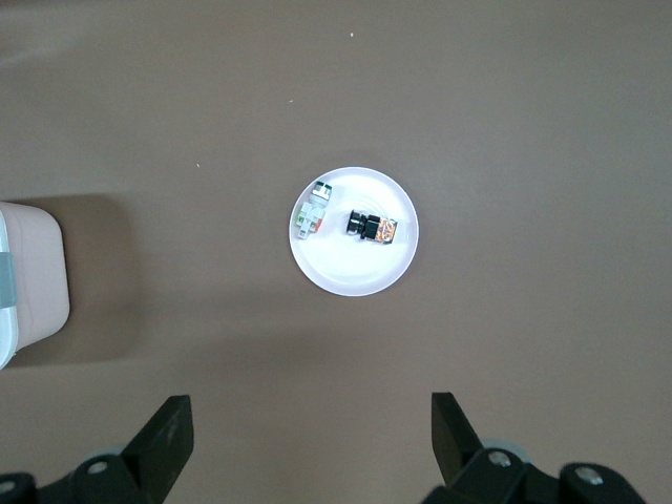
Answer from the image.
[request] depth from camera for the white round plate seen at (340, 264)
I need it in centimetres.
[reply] Approx. 60.1cm
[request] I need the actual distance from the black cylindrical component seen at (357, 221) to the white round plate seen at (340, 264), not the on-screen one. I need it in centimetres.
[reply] Approx. 7.3cm
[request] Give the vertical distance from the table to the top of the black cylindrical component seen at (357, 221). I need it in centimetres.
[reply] Approx. 2.9cm
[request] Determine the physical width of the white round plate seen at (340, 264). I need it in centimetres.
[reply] Approx. 18.5cm
